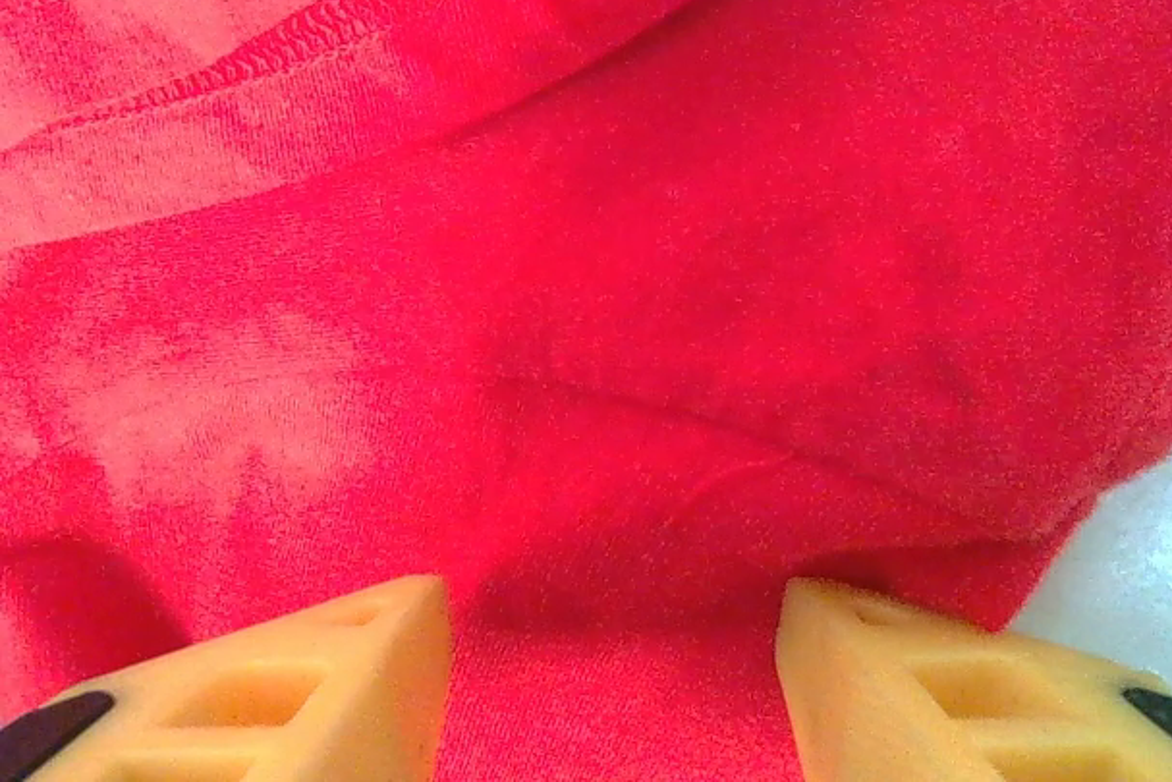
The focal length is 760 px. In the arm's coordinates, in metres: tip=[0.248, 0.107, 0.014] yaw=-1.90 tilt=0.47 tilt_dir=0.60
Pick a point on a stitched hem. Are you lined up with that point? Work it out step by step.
Stitched hem: pixel (288, 66)
Where the gripper would land: (627, 607)
Offset right in the picture ≈ -0.042 m
Offset up in the picture ≈ 0.067 m
Picture right, in the arm's axes = (cos(yaw), sin(yaw)) = (cos(-1.90), sin(-1.90)) = (-0.323, -0.946)
Picture up, in the arm's axes = (-sin(yaw), cos(yaw)) = (0.946, -0.323)
Move = offset right × picture right + offset up × picture up = -0.042 × (-0.323, -0.946) + 0.067 × (0.946, -0.323) = (0.077, 0.018) m
New position = tip + move = (0.248, 0.107) + (0.077, 0.018) = (0.325, 0.125) m
Length of the move = √(0.077² + 0.018²) = 0.079 m
Lined up (within 0.02 m)? 0.079 ≥ 0.02, so no
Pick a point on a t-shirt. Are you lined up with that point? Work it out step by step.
T-shirt: pixel (676, 240)
Where the gripper would land: (627, 607)
Offset right in the picture ≈ 0.005 m
Offset up in the picture ≈ 0.046 m
Picture right, in the arm's axes = (cos(yaw), sin(yaw)) = (cos(-1.90), sin(-1.90)) = (-0.323, -0.946)
Picture up, in the arm's axes = (-sin(yaw), cos(yaw)) = (0.946, -0.323)
Move = offset right × picture right + offset up × picture up = 0.005 × (-0.323, -0.946) + 0.046 × (0.946, -0.323) = (0.042, -0.020) m
New position = tip + move = (0.248, 0.107) + (0.042, -0.020) = (0.290, 0.087) m
Length of the move = √(0.042² + (-0.020)²) = 0.047 m
Lined up (within 0.02 m)? 0.047 ≥ 0.02, so no
